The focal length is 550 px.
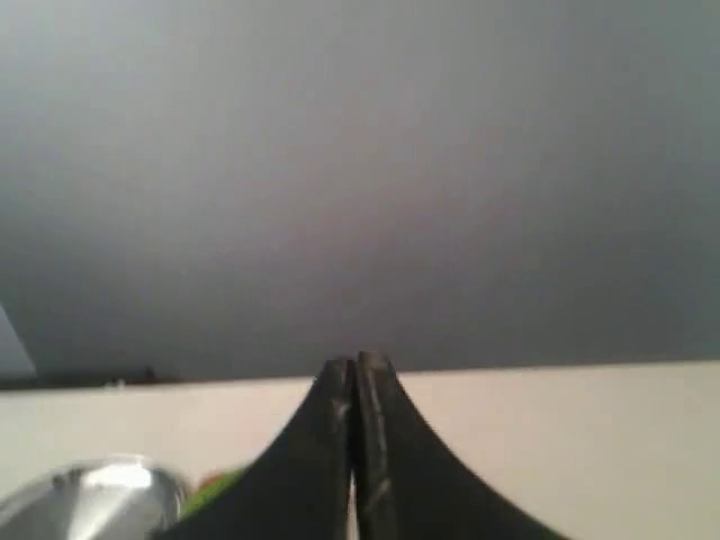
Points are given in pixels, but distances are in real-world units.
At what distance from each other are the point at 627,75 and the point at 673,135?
112 millimetres

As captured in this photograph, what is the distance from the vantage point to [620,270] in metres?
0.91

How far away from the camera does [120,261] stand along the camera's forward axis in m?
1.09

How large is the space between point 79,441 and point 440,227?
24.08 inches

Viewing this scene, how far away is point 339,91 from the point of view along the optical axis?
858 mm

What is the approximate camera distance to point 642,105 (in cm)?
78.9

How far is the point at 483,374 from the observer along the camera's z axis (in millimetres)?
726

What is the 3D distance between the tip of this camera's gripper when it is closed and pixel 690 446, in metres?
0.59

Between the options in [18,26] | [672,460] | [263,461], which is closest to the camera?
[263,461]

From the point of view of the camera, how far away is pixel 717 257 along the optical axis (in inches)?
34.19

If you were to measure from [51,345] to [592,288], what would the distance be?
112.2 centimetres

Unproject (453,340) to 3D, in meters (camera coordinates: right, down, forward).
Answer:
(0.177, 0.171, 1.031)

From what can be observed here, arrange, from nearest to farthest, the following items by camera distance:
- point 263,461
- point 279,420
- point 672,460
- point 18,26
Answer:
point 263,461 → point 672,460 → point 279,420 → point 18,26

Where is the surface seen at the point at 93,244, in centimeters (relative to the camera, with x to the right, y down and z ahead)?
(-51.4, -0.7, 108.5)

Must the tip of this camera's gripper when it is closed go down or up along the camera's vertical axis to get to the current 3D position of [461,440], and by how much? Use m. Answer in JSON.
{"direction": "down", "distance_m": 0.185}

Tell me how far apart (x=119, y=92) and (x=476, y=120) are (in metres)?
0.58

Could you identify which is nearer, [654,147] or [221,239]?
[654,147]

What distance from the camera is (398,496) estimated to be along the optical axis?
68 mm

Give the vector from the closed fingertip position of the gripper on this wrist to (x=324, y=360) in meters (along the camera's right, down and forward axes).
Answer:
(-0.068, 0.193, 0.987)

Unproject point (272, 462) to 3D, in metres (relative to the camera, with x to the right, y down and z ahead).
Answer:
(-0.012, 0.029, 0.076)

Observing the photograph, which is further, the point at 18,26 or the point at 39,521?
the point at 18,26

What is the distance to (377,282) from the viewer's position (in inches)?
39.63

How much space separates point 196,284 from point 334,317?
0.28m

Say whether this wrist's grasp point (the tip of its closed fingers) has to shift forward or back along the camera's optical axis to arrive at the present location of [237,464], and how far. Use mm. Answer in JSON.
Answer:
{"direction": "forward", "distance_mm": 525}

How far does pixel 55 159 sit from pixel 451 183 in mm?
709

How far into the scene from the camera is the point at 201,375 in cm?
119.1

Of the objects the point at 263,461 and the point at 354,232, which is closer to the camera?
the point at 263,461
